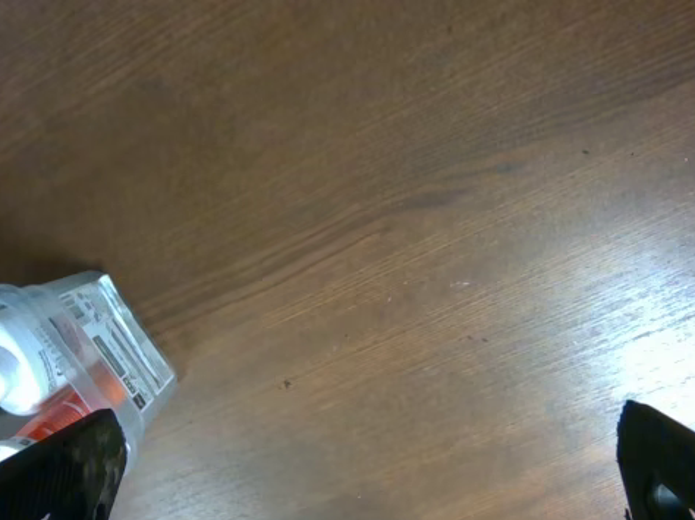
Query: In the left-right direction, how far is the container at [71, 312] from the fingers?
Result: 17.4 centimetres left
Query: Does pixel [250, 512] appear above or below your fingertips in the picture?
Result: below
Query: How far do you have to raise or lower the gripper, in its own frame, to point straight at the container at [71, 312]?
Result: 7.8 centimetres down
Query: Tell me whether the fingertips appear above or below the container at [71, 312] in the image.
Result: below
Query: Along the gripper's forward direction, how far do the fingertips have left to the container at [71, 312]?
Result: 17.8 centimetres
